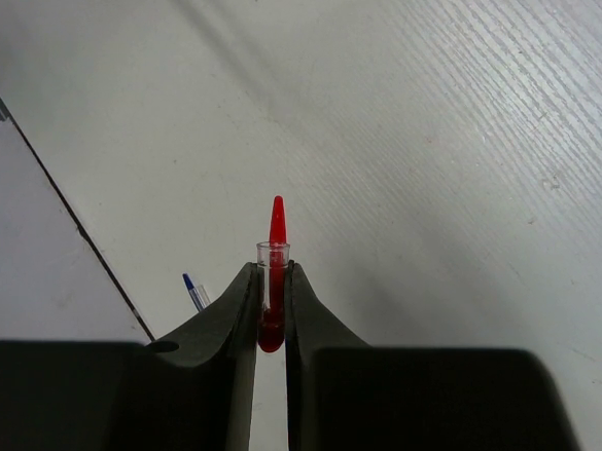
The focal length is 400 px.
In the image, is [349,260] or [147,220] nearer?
[349,260]

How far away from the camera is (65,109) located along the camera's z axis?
381mm

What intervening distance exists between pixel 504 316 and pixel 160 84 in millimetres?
311

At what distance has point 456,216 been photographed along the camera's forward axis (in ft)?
0.838

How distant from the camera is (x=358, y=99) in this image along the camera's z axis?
269 millimetres

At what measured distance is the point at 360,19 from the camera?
261mm

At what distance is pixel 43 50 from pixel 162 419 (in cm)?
45.5

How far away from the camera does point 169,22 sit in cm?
32.0

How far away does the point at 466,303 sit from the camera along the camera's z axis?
0.260 m

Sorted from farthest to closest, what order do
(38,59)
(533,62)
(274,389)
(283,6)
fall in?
(38,59)
(274,389)
(283,6)
(533,62)

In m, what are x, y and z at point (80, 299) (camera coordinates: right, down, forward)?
(-0.228, 0.077, 0.409)

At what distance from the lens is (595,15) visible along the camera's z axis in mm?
214

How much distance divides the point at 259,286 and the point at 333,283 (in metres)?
0.172

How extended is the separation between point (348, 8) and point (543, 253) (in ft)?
0.641

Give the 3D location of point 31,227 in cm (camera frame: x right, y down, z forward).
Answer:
(-29.1, 0.2, 42.5)

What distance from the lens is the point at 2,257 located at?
1.493ft

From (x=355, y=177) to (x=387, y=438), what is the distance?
0.255m

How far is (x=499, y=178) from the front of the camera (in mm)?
243

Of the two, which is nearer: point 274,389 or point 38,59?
point 274,389

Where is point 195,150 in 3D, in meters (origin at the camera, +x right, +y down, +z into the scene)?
(-0.087, -0.061, 0.328)

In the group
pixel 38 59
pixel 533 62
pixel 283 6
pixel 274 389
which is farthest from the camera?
pixel 38 59

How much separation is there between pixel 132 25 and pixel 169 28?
41mm
